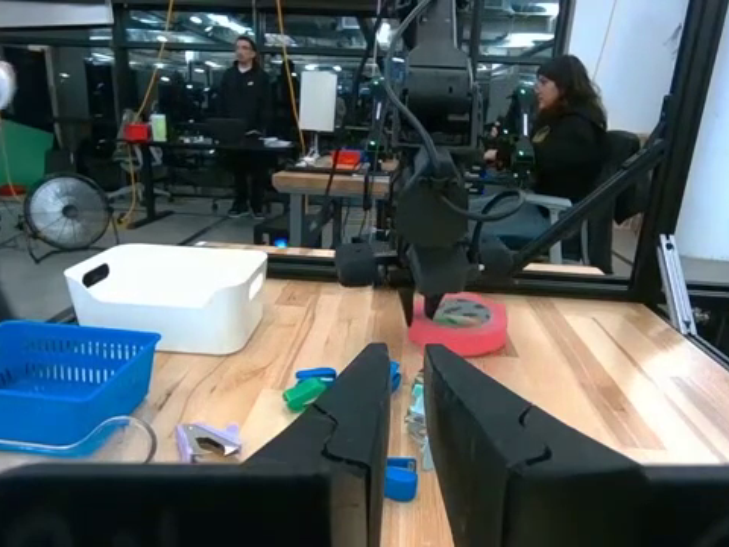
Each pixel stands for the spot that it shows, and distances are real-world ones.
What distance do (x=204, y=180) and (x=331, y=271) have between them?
13.247 ft

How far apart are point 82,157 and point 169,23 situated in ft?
4.889

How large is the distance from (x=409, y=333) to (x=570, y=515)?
525mm

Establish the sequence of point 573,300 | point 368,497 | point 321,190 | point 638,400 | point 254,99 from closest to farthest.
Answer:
point 368,497 < point 638,400 < point 573,300 < point 321,190 < point 254,99

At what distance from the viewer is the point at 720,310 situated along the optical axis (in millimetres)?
737

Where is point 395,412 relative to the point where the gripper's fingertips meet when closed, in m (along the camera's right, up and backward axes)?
(0.018, -0.104, -0.330)

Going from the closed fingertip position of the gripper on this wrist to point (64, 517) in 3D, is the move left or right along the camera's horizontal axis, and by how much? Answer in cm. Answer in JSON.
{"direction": "left", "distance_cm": 3.2}

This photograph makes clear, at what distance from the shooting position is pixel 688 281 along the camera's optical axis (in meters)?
0.780

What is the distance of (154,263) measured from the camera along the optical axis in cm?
61.9

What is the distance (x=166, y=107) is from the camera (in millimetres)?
4470

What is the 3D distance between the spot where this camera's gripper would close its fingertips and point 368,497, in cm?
5.7

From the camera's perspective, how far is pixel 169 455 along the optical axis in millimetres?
368

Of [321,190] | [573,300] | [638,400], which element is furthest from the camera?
[321,190]

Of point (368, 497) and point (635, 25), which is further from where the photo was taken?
point (635, 25)

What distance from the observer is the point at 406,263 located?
20.24 inches

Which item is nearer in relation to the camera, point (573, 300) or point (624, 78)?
point (573, 300)

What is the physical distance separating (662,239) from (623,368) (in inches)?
10.65

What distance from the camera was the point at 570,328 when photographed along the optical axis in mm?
638

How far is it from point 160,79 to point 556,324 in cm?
469.2

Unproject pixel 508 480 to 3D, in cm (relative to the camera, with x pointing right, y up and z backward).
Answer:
(1.8, -2.6, -6.0)

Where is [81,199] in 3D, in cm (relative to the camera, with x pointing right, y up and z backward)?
(-205.0, 53.2, -353.4)

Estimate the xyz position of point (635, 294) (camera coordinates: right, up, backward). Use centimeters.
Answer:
(41.0, -3.1, -74.1)

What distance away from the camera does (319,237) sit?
104.60 inches

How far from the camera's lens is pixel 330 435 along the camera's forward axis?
0.213 feet

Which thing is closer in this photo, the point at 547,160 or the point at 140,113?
the point at 547,160

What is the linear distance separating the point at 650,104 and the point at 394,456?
501.3cm

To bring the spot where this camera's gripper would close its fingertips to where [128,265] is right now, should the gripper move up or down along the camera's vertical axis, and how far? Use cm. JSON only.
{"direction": "up", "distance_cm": 3.1}
